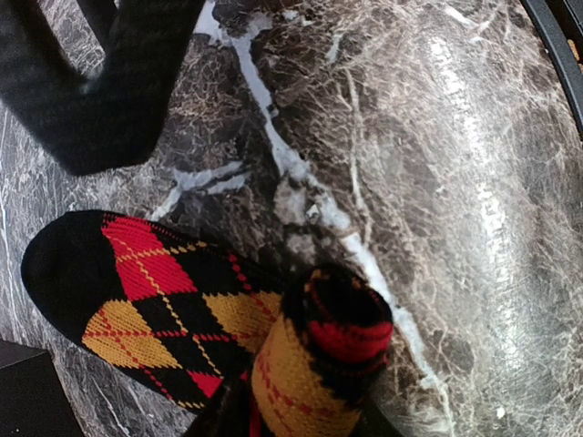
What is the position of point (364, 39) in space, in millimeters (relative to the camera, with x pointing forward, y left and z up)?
(85, -26, 57)

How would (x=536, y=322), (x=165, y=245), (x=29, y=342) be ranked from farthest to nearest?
(x=29, y=342) > (x=165, y=245) > (x=536, y=322)

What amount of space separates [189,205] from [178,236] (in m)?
0.013

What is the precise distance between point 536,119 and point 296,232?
8.4 centimetres

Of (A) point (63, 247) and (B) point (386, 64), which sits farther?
(A) point (63, 247)

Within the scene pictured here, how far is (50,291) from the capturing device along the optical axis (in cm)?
10.8

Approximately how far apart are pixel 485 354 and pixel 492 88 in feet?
0.268

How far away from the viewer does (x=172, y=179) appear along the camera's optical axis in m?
0.113

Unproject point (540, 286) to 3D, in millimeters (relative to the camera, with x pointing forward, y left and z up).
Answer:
(71, -78, -20)

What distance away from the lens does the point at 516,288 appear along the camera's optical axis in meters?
0.074

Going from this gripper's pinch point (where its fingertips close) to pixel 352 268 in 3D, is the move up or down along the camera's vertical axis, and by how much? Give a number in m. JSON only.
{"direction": "up", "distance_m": 0.039}

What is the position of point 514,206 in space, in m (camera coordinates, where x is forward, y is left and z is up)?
(0.074, -0.067, 0.004)

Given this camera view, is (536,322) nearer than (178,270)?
Yes

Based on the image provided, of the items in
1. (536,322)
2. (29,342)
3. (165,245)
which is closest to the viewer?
(536,322)

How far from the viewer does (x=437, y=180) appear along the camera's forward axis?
82 millimetres

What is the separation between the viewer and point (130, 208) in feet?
0.398

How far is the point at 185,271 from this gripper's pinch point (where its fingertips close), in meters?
0.053

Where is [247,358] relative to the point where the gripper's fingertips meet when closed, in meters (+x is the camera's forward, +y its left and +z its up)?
(0.007, 0.015, 0.007)

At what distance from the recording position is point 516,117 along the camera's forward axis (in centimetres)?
7.1

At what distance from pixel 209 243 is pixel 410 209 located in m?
0.065

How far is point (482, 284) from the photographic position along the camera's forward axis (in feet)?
0.257

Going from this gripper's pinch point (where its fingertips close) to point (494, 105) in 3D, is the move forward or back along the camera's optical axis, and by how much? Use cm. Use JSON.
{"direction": "back", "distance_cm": 1.9}

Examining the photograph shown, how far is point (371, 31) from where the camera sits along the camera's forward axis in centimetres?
8.4

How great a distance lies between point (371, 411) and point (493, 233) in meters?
0.060

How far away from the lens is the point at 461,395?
0.264 feet

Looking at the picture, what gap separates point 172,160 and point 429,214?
3.59 inches
